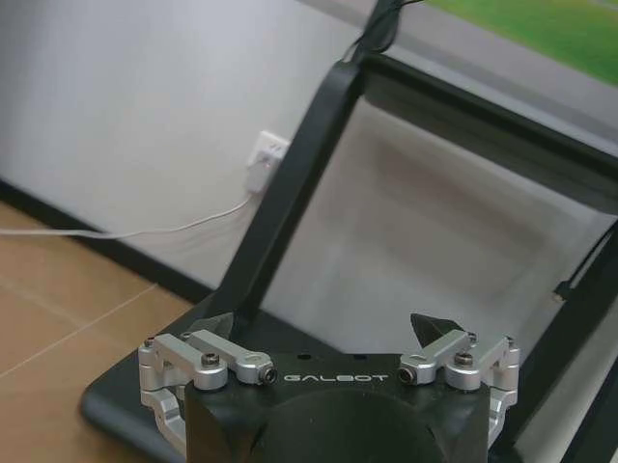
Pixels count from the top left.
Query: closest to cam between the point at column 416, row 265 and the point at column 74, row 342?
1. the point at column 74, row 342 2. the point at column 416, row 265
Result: 1. the point at column 74, row 342
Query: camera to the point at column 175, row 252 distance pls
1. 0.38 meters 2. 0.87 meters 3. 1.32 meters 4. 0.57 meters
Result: 2. 0.87 meters
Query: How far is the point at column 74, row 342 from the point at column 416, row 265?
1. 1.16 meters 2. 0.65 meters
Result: 2. 0.65 meters
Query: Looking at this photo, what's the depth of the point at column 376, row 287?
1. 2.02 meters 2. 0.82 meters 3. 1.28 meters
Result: 2. 0.82 meters
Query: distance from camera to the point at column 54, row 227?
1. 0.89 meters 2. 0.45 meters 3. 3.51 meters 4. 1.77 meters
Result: 1. 0.89 meters
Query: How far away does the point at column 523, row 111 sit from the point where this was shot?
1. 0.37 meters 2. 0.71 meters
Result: 2. 0.71 meters
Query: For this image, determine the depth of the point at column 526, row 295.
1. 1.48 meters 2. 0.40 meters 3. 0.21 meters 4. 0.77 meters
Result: 4. 0.77 meters
